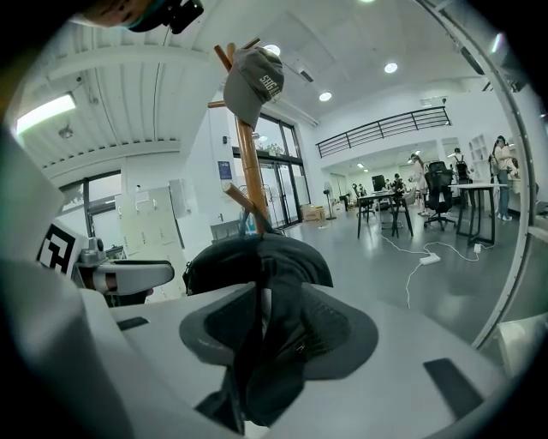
between the rack pole at [247, 171] and point [373, 240] which is further from camera
Point [373, 240].
between point [207, 125] and point [310, 210] which is further from camera
Point [310, 210].
between point [323, 179] and point [339, 265] which is further from camera
Point [323, 179].
